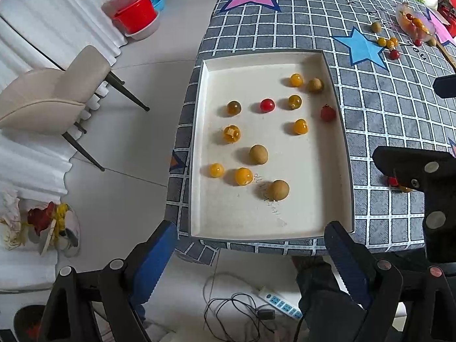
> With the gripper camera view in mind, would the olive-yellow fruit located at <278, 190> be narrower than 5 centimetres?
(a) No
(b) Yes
b
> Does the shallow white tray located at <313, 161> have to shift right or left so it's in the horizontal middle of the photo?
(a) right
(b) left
b
